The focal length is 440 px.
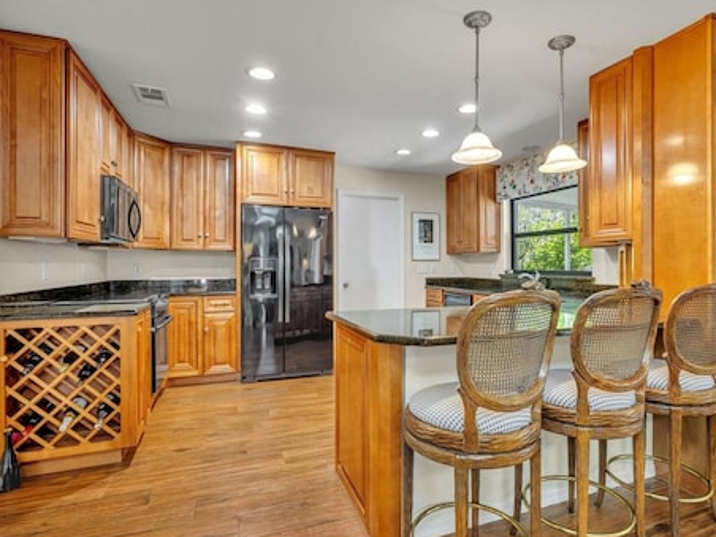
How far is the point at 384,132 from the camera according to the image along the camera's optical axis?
12.9ft

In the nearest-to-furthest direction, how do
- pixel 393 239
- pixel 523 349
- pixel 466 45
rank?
pixel 523 349 < pixel 466 45 < pixel 393 239

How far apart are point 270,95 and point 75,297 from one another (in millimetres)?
2090

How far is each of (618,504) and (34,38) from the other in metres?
3.77

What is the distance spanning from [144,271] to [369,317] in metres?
3.42

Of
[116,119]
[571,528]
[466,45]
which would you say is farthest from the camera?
[116,119]

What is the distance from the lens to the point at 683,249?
2079 mm

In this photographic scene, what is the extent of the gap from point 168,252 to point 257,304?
3.95 feet

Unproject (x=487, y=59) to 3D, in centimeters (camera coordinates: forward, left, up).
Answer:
(245, -75, 120)

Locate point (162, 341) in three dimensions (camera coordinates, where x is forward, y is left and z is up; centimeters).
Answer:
(366, 152, -57)

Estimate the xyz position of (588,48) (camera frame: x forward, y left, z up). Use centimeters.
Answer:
(227, -126, 120)

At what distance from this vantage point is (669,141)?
2.15m

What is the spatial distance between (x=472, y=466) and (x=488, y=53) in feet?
6.92

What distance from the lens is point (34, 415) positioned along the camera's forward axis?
2587 mm

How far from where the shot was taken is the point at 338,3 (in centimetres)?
201

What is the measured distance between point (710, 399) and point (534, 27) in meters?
1.88

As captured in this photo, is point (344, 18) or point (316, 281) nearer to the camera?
point (344, 18)

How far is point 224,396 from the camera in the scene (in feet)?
13.0

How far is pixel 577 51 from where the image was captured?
7.57 ft

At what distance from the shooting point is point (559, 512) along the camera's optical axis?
1999mm

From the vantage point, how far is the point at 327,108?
11.1 ft

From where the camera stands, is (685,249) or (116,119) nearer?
(685,249)

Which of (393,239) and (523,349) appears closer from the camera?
(523,349)
